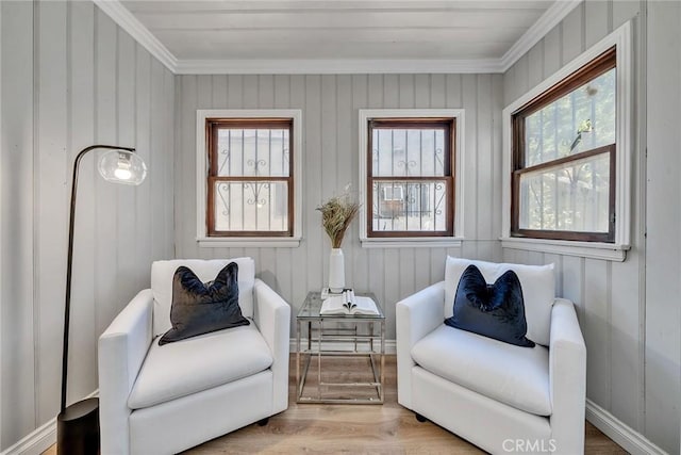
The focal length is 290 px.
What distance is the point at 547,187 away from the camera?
81.9 inches

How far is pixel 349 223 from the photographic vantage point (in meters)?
2.37

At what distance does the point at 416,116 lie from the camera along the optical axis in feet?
8.09

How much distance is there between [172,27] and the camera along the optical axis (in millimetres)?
2035

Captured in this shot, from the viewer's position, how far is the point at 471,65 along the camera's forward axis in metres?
2.43

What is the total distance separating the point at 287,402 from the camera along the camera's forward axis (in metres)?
1.67

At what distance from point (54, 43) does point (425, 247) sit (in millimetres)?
2660

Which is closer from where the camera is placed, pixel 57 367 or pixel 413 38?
pixel 57 367

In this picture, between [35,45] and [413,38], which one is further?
[413,38]

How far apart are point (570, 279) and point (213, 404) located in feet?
7.02

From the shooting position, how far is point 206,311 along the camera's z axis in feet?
5.62

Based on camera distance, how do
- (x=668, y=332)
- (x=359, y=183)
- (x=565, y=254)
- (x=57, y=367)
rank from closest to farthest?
(x=668, y=332) → (x=57, y=367) → (x=565, y=254) → (x=359, y=183)

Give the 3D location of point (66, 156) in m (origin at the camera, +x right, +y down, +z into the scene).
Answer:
(-1.48, -0.39, 1.59)

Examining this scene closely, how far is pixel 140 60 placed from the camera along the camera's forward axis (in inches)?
83.1

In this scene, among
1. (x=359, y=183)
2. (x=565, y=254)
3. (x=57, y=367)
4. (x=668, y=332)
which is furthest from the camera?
(x=359, y=183)

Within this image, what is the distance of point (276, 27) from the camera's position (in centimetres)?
202

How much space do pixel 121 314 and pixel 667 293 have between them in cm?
260

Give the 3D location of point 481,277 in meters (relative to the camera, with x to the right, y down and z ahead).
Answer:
(0.88, 0.31, 1.82)

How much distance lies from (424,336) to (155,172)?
228cm

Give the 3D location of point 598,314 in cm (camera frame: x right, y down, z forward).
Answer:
(142, 48, 161)

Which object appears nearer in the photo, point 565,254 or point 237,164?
point 565,254

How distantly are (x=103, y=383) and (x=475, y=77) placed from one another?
10.3 feet

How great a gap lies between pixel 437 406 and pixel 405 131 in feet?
6.71
